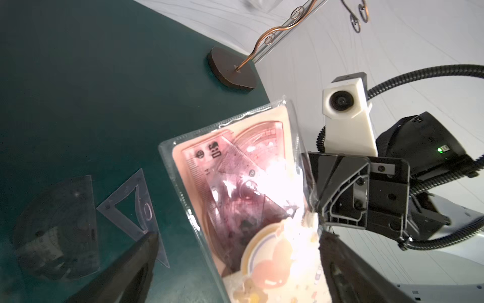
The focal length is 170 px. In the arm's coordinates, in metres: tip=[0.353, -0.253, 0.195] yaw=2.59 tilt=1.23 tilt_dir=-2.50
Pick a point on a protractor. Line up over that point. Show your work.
Protractor: pixel (261, 136)
Spot straight below the gripper: (129, 258)
Offset right in the image ≈ -0.005 m (measured in the arm's xy plane; from this camera angle, the point appears right of the landing spot)
Offset up in the image ≈ 0.054 m
Image right, in the arm's axes = (cos(yaw), sin(yaw)) = (cos(2.59), sin(2.59)) = (-0.852, 0.524)
Image up, in the arm's axes = (-sin(yaw), cos(yaw)) = (-0.524, -0.852)
Move = offset right * image right + offset up * image up = -0.005 * (-0.852, 0.524) + 0.054 * (-0.524, -0.852) = (-0.024, -0.049) m
New position = tip + move = (0.353, -0.253) + (-0.024, -0.049) = (0.329, -0.302) m
Distance to move = sqrt((-0.024)^2 + (-0.049)^2) = 0.055 m
Already lined up (within 0.02 m)? 0.055 >= 0.02, so no
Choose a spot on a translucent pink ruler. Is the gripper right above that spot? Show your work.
Translucent pink ruler: pixel (197, 175)
Spot straight below the gripper: (129, 258)
Offset right in the image ≈ -0.029 m (measured in the arm's xy plane; from this camera angle, the point appears right of the landing spot)
Offset up in the image ≈ 0.030 m
Image right, in the arm's axes = (cos(yaw), sin(yaw)) = (cos(2.59), sin(2.59)) = (-0.852, 0.524)
Image up, in the arm's axes = (-sin(yaw), cos(yaw)) = (-0.524, -0.852)
Move = offset right * image right + offset up * image up = -0.029 * (-0.852, 0.524) + 0.030 * (-0.524, -0.852) = (0.009, -0.041) m
New position = tip + move = (0.353, -0.253) + (0.009, -0.041) = (0.362, -0.294) m
Distance to move = sqrt(0.009^2 + (-0.041)^2) = 0.042 m
Lined up (within 0.02 m)? 0.042 >= 0.02, so no
